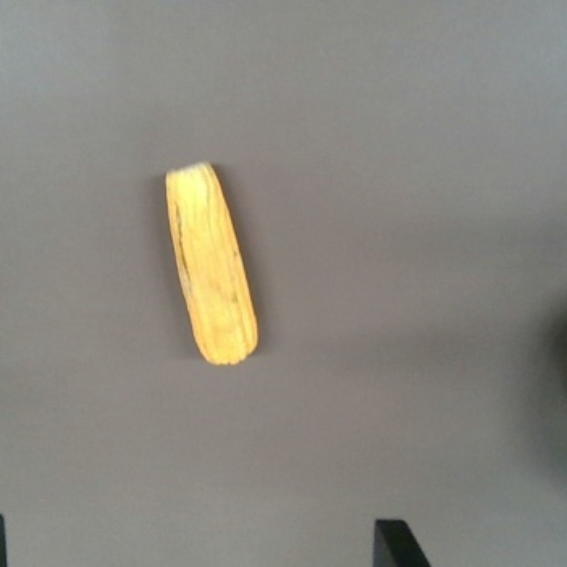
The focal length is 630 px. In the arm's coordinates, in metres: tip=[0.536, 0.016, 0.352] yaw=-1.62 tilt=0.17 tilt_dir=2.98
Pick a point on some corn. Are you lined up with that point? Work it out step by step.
Corn: pixel (212, 264)
Spot straight below the gripper: (225, 269)
Gap right in the image: about -0.010 m
Gap up in the image: about 0.005 m
Image right, in the arm's axes = (cos(yaw), sin(yaw)) = (cos(-1.62), sin(-1.62)) = (-0.049, -0.999)
Image up, in the arm's axes = (-sin(yaw), cos(yaw)) = (0.999, -0.049)
Move = gap right * image right + gap up * image up = -0.010 * (-0.049, -0.999) + 0.005 * (0.999, -0.049) = (0.005, 0.010) m
New position = tip + move = (0.536, 0.016) + (0.005, 0.010) = (0.541, 0.026) m
Distance to move = sqrt(0.005^2 + 0.010^2) = 0.011 m
Lined up (within 0.02 m)? 0.011 < 0.02, so yes
